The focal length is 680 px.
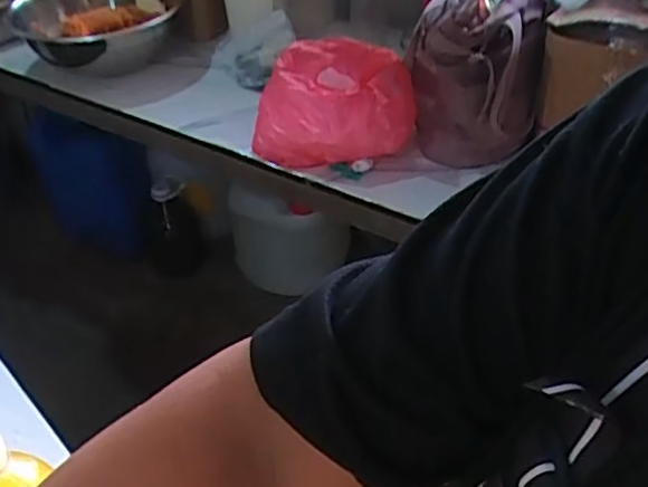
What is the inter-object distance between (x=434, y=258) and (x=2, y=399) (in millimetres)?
644

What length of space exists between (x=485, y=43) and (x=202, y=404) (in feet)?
2.771

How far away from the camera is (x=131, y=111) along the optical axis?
1165mm

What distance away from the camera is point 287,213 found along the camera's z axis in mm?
1466

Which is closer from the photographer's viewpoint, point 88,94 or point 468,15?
point 468,15

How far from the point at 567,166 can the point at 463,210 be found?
1.76 inches

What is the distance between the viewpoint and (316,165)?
104.7cm

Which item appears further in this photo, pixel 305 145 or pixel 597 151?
pixel 305 145

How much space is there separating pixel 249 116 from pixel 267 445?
38.48 inches

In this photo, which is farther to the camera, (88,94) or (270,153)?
(88,94)

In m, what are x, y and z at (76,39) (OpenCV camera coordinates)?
(-0.438, -0.361, 1.201)

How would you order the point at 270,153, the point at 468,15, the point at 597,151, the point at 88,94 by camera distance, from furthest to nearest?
the point at 88,94
the point at 270,153
the point at 468,15
the point at 597,151

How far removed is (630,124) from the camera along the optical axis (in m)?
0.220

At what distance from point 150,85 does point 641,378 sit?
107.6 centimetres

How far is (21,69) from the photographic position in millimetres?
1319

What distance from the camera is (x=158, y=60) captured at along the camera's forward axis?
121.0cm

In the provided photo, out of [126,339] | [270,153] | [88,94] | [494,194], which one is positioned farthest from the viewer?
[126,339]

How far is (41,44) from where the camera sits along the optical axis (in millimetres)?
1261

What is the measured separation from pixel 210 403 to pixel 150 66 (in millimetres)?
1034

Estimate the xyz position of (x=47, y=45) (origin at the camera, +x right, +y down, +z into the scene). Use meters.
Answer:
(-0.509, -0.365, 1.251)

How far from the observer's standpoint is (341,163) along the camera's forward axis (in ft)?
3.477

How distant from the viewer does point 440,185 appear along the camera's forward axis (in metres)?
1.054

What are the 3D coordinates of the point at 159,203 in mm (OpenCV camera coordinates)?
(-389, -94, 1604)
